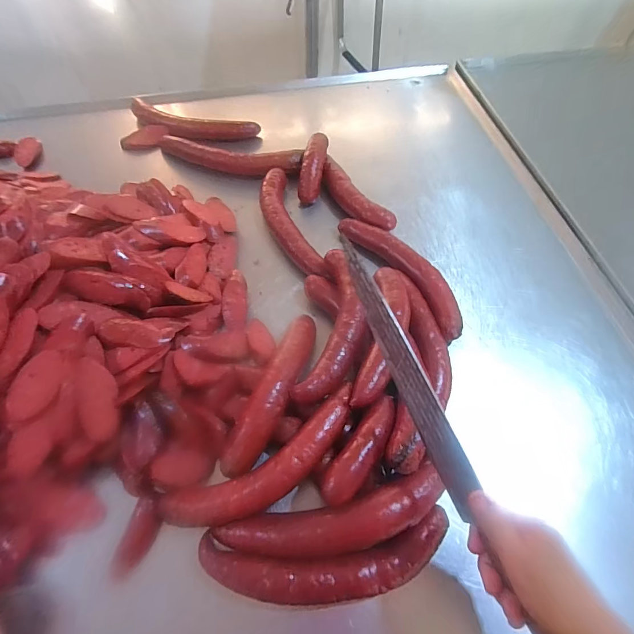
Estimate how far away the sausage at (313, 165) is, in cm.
68.4
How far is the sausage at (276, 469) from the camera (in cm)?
40.3
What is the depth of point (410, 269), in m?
0.57
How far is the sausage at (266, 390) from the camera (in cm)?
45.6
